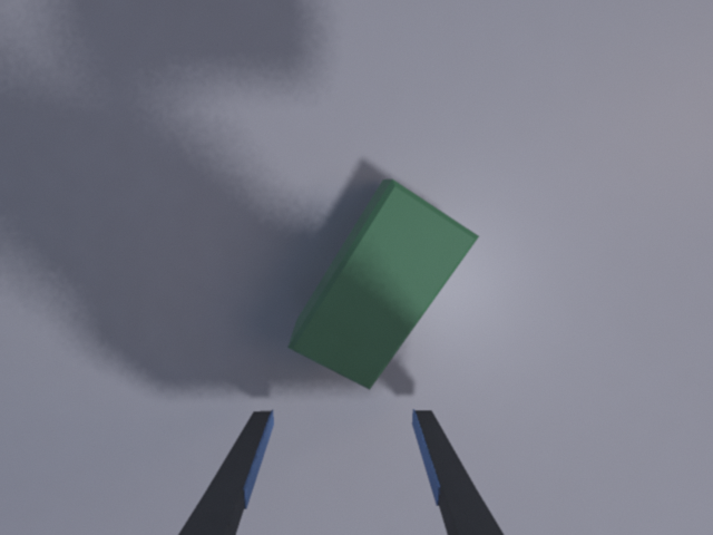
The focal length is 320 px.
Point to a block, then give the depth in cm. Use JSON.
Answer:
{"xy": [380, 284], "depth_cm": 8.8}

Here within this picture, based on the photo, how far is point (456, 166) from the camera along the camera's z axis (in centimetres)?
10.2

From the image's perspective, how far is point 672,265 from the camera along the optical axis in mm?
115

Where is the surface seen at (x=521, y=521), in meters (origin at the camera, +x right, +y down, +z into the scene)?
(0.075, 0.115, 0.144)

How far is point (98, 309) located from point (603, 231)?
0.18 metres

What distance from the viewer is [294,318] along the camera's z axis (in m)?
0.11

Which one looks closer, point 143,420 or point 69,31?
point 69,31

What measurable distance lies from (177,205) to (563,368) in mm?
151

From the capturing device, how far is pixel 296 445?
0.420ft

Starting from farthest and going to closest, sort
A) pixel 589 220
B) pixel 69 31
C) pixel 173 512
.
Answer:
pixel 173 512, pixel 589 220, pixel 69 31

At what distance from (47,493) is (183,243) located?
12.3 cm

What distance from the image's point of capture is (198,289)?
10.9cm

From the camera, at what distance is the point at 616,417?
0.13 metres

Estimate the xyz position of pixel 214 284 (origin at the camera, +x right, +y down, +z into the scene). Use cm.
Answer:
(-4.9, 0.6, 10.9)

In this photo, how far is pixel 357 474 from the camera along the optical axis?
133 millimetres

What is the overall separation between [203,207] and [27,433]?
0.11m

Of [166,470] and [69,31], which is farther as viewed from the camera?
[166,470]

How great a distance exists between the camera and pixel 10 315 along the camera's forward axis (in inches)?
4.28
